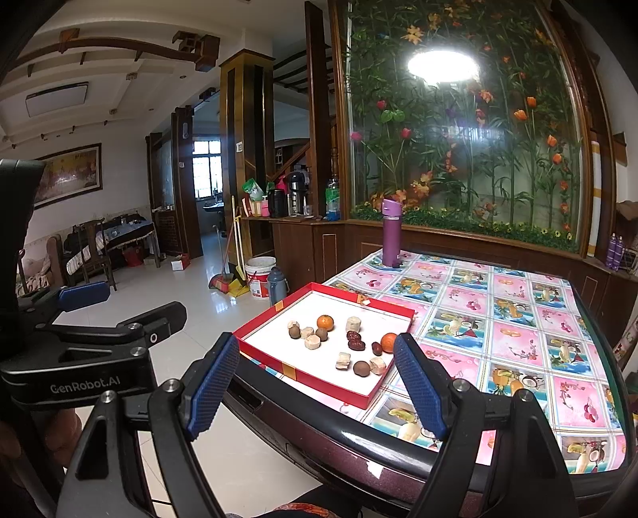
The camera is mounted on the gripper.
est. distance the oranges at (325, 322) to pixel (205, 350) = 137.8 cm
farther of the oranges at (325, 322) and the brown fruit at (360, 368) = the oranges
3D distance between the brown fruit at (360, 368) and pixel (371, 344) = 7.2 cm
